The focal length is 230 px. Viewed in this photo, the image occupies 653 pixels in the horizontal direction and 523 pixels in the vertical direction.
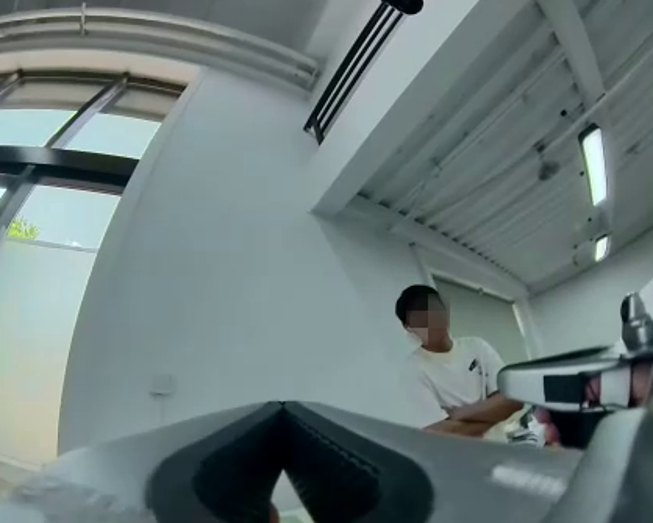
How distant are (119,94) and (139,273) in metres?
2.806

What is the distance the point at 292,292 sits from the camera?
1227mm

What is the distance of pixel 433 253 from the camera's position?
240.5cm

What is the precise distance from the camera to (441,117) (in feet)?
4.718

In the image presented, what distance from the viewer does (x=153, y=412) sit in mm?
604

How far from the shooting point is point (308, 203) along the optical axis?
5.523ft

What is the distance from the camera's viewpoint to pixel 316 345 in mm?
1140

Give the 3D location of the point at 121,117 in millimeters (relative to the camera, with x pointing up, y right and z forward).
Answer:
(1549, -1976, 1640)

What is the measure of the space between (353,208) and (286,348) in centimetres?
115.7

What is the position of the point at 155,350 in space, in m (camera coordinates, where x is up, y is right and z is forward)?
(-0.348, -0.658, 0.722)

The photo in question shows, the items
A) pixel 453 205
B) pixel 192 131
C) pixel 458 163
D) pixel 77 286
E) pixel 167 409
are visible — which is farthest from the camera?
pixel 453 205

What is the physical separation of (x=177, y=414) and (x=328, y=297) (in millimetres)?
961

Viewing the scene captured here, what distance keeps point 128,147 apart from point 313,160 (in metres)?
1.612

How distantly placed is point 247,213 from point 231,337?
0.758 meters

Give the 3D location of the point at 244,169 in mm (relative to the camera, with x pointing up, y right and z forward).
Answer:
(660, -552, 1535)

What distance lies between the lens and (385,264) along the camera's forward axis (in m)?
1.818

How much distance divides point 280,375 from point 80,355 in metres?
0.835

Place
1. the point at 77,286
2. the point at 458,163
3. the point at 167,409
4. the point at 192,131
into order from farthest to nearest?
the point at 458,163, the point at 192,131, the point at 77,286, the point at 167,409

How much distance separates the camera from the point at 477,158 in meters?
1.691

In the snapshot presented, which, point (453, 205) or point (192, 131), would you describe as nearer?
point (192, 131)

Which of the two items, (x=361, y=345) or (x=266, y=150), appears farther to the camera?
(x=266, y=150)

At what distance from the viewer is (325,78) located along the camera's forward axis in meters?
2.635

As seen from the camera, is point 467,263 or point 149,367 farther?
point 467,263
